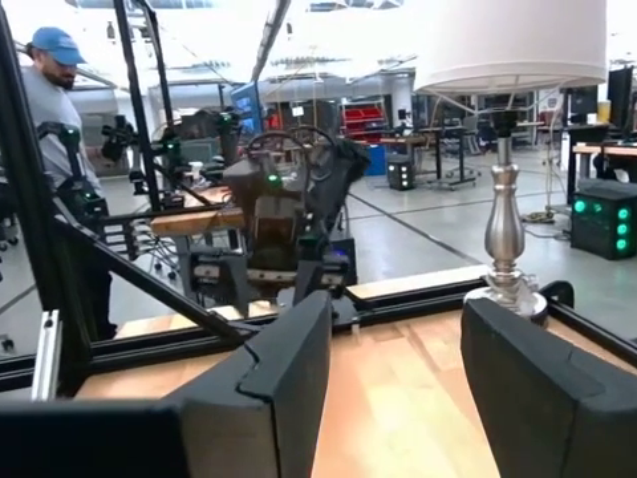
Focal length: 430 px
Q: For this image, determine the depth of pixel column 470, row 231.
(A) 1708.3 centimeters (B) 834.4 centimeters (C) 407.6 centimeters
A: (C) 407.6 centimeters
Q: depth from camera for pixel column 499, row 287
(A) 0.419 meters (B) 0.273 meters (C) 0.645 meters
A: (C) 0.645 meters
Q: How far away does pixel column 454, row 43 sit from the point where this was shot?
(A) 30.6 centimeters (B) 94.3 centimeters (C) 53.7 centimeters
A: (C) 53.7 centimeters
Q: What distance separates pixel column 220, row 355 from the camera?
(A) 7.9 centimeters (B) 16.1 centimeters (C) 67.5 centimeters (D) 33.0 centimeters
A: (C) 67.5 centimeters
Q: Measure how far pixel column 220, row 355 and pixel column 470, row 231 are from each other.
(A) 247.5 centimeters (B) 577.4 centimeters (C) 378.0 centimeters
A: (C) 378.0 centimeters
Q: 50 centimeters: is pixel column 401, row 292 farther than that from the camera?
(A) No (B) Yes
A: (B) Yes
